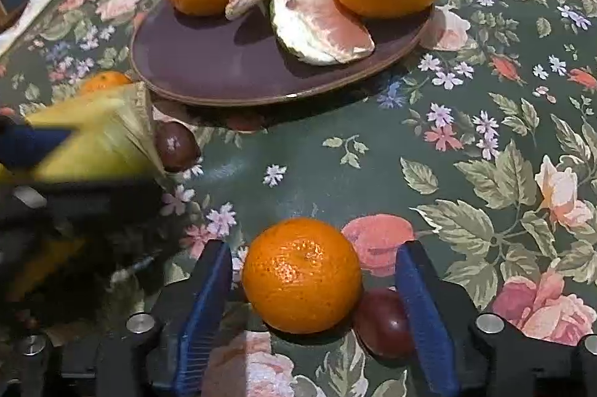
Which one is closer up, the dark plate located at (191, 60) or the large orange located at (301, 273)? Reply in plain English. Between the dark plate located at (191, 60) and the large orange located at (301, 273), the one closer to the camera is the large orange.
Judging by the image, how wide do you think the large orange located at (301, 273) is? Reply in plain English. The large orange located at (301, 273) is approximately 1.4 inches in width.
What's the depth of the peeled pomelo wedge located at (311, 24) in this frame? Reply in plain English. Relative to the camera, the peeled pomelo wedge located at (311, 24) sits at a depth of 7.8 inches.
